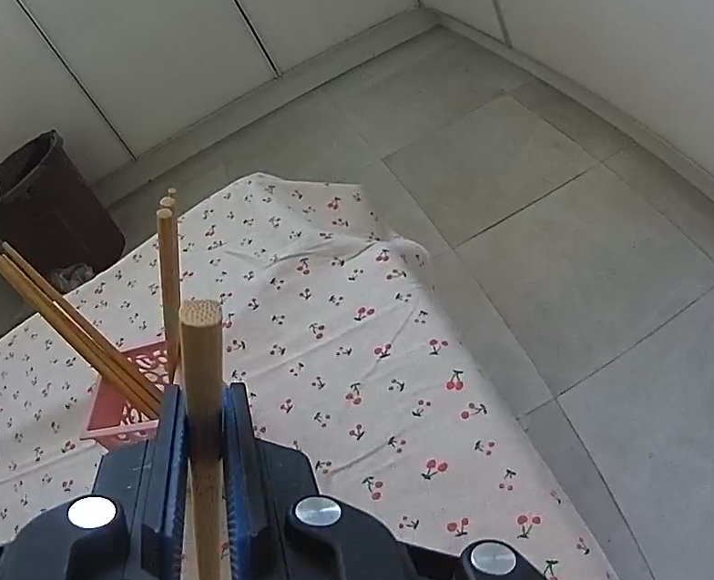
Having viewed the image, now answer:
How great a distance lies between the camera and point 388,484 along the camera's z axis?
0.355 m

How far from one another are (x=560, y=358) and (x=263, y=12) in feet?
3.163

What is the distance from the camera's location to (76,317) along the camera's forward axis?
0.368 m

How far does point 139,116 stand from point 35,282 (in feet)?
3.171

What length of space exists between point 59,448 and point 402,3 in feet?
4.012

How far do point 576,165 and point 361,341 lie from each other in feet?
1.974

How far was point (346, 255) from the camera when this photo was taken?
519mm

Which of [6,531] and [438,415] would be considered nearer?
[438,415]

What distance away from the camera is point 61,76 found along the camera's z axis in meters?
1.060

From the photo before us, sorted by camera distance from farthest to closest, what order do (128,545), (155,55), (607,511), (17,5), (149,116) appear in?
(149,116)
(155,55)
(17,5)
(607,511)
(128,545)

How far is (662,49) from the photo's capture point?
1.921 ft

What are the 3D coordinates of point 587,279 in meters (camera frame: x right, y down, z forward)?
(0.316, -0.010, 0.717)

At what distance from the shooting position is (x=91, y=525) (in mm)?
70

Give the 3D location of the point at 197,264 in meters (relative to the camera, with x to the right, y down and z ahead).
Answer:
(-0.169, -0.027, 0.578)

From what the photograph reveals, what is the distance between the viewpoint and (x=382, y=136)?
1.107 m

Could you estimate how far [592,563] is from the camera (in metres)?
0.278

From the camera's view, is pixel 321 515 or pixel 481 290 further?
pixel 481 290

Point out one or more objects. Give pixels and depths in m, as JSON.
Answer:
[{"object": "pink holder", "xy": [125, 394], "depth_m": 0.368}, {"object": "brown waste bin", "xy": [47, 212], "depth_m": 0.979}, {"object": "chopstick", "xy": [199, 358], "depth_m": 0.102}]
